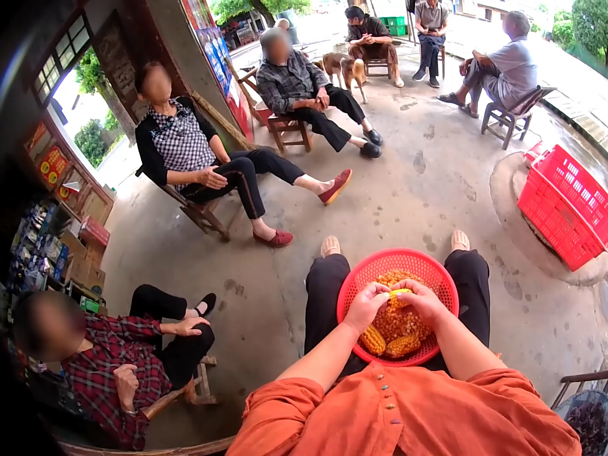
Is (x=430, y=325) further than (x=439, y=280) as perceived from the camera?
No

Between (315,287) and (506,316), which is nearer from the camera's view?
(315,287)

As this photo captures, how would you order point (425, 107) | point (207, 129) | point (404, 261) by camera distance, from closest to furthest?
1. point (404, 261)
2. point (207, 129)
3. point (425, 107)

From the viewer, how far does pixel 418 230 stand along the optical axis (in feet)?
3.58

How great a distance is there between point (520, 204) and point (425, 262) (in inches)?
38.23

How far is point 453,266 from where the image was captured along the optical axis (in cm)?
54.5

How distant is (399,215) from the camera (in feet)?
3.85

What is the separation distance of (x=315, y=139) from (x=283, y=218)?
0.72 metres

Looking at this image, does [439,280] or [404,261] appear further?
[404,261]

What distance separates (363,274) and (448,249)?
0.62 metres

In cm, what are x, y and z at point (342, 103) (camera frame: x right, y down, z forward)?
(22.6, -81.1, 136.0)

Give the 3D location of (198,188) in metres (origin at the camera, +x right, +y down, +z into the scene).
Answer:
(-0.552, -0.196, 1.112)

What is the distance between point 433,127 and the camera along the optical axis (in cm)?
156.0

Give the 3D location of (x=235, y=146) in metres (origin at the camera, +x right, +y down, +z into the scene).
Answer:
(-0.537, -0.611, 1.672)

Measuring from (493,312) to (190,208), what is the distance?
175.4 centimetres

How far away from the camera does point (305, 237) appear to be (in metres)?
1.26

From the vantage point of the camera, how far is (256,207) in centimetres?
114.6

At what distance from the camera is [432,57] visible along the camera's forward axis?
185.9cm

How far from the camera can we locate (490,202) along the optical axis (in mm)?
1058

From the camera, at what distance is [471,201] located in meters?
1.10

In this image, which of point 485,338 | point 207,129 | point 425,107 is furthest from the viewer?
point 425,107

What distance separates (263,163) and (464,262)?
104.2 cm

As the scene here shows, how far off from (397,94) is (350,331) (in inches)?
96.23
